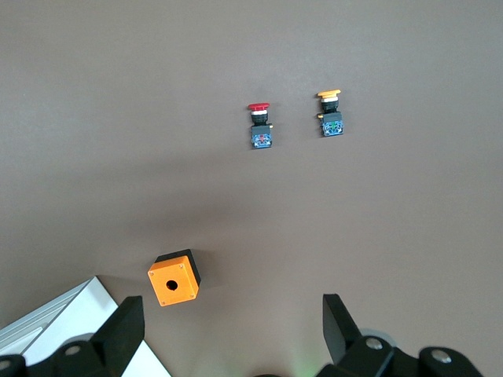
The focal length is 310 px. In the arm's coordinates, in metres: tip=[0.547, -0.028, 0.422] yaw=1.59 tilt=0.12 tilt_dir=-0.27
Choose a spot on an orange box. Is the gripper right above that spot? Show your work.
Orange box: at (174, 274)
Where the gripper would land: (252, 170)
Error right in the picture ≈ -0.147 m
Error up in the picture ≈ -0.187 m
Picture right, in the arm's axes = (cos(yaw), sin(yaw)) = (cos(1.59), sin(1.59)) = (-0.019, 1.000)
Picture up, in the arm's axes = (-sin(yaw), cos(yaw)) = (-1.000, -0.019)
Move = error right × picture right + error up × picture up = -0.147 × (-0.019, 1.000) + (-0.187) × (-1.000, -0.019) = (0.190, -0.143) m
New position = tip + move = (0.547, -0.028) + (0.190, -0.143) = (0.737, -0.171) m
Length of the move = √(0.190² + (-0.143)²) = 0.238 m
Lined up (within 0.02 m)? 0.238 ≥ 0.02, so no
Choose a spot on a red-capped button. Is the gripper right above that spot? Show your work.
Red-capped button: at (255, 106)
Where the gripper would land: (252, 170)
Error right in the picture ≈ 0.007 m
Error up in the picture ≈ 0.116 m
Picture right, in the arm's axes = (cos(yaw), sin(yaw)) = (cos(1.59), sin(1.59)) = (-0.019, 1.000)
Picture up, in the arm's axes = (-sin(yaw), cos(yaw)) = (-1.000, -0.019)
Move = error right × picture right + error up × picture up = 0.007 × (-0.019, 1.000) + 0.116 × (-1.000, -0.019) = (-0.116, 0.005) m
New position = tip + move = (0.547, -0.028) + (-0.116, 0.005) = (0.431, -0.023) m
Length of the move = √((-0.116)² + 0.005²) = 0.116 m
Lined up (within 0.02 m)? 0.116 ≥ 0.02, so no
